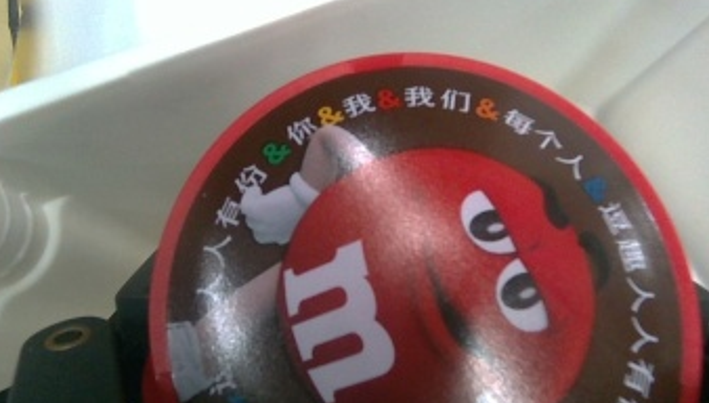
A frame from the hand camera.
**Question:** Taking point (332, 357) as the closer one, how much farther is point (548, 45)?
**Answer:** By about 8.0 cm.

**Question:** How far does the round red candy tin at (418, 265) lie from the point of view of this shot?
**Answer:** About 4.7 cm from the camera.

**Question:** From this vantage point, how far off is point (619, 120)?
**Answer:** Approximately 15.5 cm.

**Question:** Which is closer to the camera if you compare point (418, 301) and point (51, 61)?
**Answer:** point (418, 301)

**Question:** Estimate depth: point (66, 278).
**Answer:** Close to 8.8 cm.

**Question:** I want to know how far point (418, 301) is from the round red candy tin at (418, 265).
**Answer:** It's about 0.4 cm.

